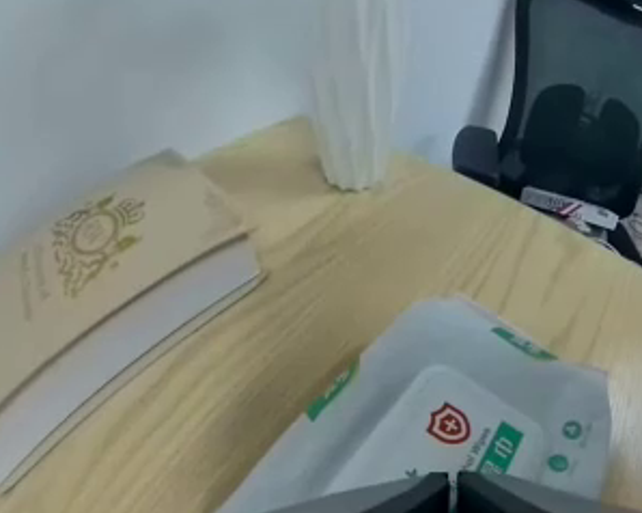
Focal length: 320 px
| the wipes pack at pixel column 444, row 410 depth from viewpoint | 108 millimetres. |
| the point at column 453, row 229 observed depth | 251 millimetres. |
| distance the wipes pack at pixel column 444, row 410 to the point at column 203, row 100 | 360 millimetres. |
| estimated depth of the point at column 203, row 100 | 343 millimetres. |
| farther from viewpoint the point at column 311, row 320 vs the point at column 556, row 70 | The point at column 556, row 70. |
| measured depth of the point at column 597, row 393 | 100 millimetres. |
